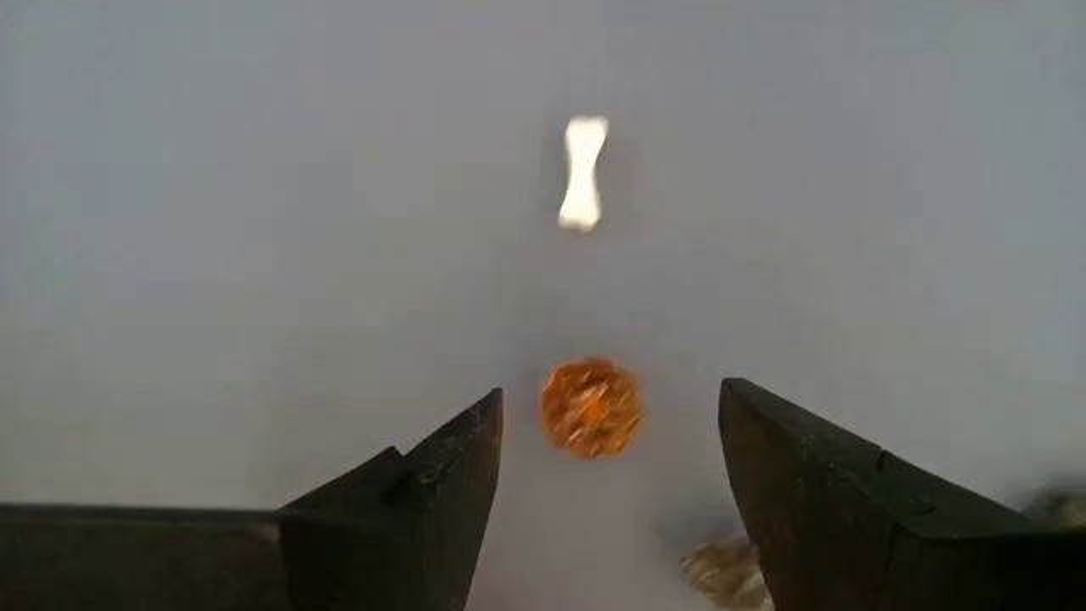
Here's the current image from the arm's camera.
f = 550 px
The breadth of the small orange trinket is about two centimetres.
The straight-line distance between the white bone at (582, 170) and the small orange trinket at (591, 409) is six centimetres.
